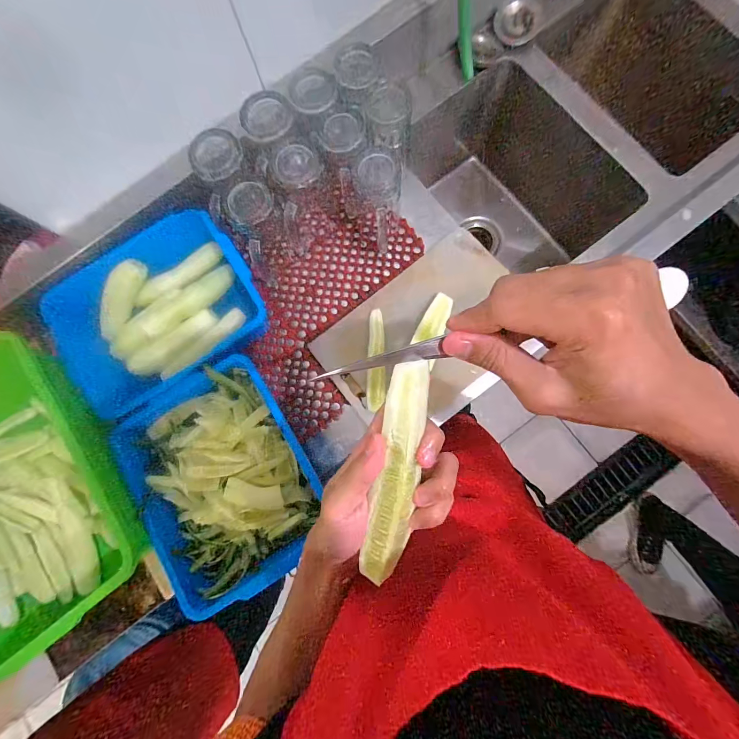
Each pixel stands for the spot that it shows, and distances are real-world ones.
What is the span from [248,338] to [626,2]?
99.3cm

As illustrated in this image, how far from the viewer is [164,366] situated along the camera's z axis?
22.31 inches

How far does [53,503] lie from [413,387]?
63.5 cm

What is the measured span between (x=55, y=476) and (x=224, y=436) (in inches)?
11.72

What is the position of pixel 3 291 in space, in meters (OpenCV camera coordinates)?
(-0.654, -0.140, 0.598)

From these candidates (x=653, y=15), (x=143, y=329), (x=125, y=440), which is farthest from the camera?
(x=653, y=15)

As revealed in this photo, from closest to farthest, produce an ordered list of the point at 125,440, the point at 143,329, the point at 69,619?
the point at 69,619 < the point at 125,440 < the point at 143,329

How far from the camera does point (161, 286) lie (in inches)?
22.73

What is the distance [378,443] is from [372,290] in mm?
432

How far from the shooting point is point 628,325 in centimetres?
15.4

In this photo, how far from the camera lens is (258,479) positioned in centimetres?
47.1

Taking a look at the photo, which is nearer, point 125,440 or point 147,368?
point 125,440

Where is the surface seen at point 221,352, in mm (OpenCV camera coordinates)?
(-222, -25, 500)

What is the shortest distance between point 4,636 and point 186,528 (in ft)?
1.011

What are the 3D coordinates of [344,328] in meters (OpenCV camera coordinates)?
(-0.044, -0.072, 0.581)

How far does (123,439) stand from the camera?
19.52 inches

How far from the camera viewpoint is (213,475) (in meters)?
0.471

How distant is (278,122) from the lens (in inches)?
19.51

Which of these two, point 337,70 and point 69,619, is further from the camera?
point 337,70

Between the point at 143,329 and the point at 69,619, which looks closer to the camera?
the point at 69,619

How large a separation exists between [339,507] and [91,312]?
57.0cm

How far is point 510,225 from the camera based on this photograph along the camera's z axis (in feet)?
3.025

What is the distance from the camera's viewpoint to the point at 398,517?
0.770 feet
